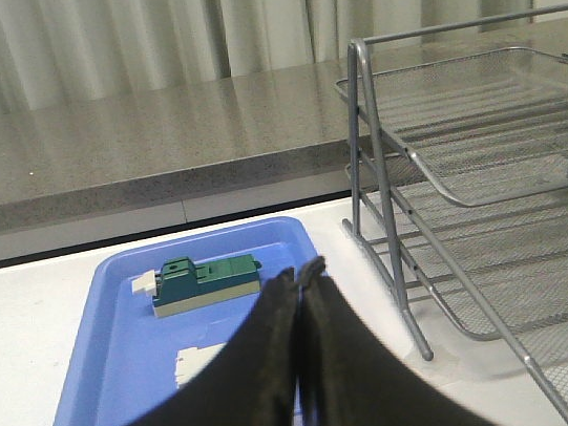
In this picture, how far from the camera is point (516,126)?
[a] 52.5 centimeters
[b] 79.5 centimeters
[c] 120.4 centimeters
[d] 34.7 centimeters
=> a
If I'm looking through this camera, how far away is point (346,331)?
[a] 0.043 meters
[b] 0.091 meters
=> b
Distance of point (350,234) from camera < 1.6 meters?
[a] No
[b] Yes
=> b
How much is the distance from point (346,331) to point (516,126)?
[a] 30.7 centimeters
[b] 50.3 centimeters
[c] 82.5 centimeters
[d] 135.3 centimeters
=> b
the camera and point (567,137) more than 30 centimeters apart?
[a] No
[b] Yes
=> b
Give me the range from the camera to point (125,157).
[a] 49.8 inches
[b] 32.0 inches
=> b
